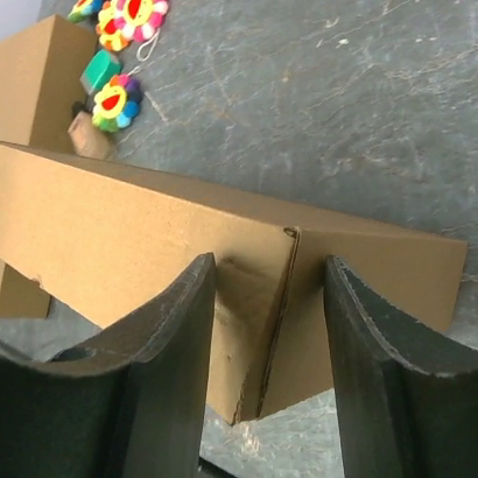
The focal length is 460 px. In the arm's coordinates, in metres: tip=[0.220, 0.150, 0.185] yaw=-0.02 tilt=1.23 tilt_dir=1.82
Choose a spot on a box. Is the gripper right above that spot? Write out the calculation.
Box: at (104, 232)
Going straight down, the gripper lands at: (270, 265)
Gap right in the picture ≈ -0.078 m
Gap up in the picture ≈ 0.019 m
Picture right, in the arm's axes = (cos(yaw), sin(yaw)) = (cos(-0.02), sin(-0.02)) = (1.000, -0.020)
Picture up, in the arm's axes = (-sin(yaw), cos(yaw)) = (0.020, 1.000)
Move = gap right × picture right + gap up × picture up = -0.078 × (1.000, -0.020) + 0.019 × (0.020, 1.000) = (-0.078, 0.021) m
New position = tip + move = (0.220, 0.150) + (-0.078, 0.021) = (0.142, 0.171) m
Distance to move = √((-0.078)² + 0.021²) = 0.081 m
Lined up (within 0.02 m)? 0.081 ≥ 0.02, so no
